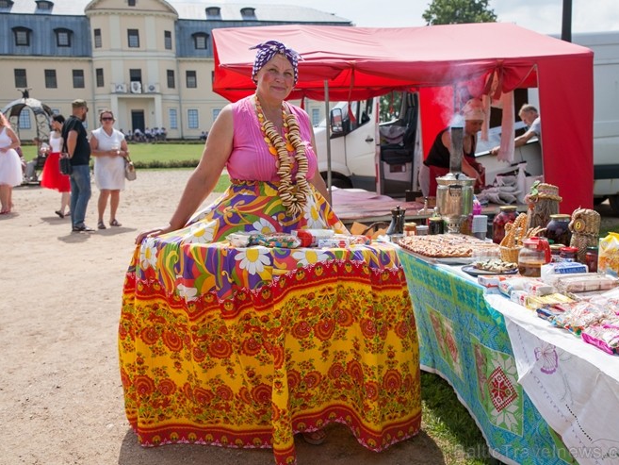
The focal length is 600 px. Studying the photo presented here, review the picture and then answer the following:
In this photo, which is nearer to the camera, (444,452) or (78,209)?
(444,452)

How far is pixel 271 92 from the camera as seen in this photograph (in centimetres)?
307

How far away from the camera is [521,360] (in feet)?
7.48

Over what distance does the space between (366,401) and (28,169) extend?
17.4 metres

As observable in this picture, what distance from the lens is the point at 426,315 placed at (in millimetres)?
3656

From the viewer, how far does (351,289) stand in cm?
274

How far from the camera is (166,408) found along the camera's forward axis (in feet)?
9.90

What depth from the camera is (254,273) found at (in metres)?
2.66

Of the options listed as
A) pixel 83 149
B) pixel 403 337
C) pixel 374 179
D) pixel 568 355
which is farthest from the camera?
pixel 374 179

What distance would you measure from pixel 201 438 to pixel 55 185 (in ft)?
31.4

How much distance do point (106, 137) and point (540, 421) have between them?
8.64 metres

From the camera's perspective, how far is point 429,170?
8.21 metres

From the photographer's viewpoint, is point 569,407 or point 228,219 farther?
point 228,219

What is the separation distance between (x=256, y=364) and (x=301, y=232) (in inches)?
25.2

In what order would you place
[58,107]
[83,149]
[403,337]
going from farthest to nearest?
[58,107], [83,149], [403,337]

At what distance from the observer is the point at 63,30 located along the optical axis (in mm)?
59885

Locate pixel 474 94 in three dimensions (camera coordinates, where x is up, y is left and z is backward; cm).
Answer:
(179, -215, -780)

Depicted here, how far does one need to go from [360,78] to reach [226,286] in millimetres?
7041

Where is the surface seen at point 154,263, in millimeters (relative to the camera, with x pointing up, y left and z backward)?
(-150, 746, -2911)

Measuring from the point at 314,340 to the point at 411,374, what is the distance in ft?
1.72

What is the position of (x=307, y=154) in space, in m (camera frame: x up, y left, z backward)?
(0.41, 0.01, -3.18)

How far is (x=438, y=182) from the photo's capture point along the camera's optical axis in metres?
4.42

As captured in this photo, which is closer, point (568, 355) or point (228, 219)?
point (568, 355)
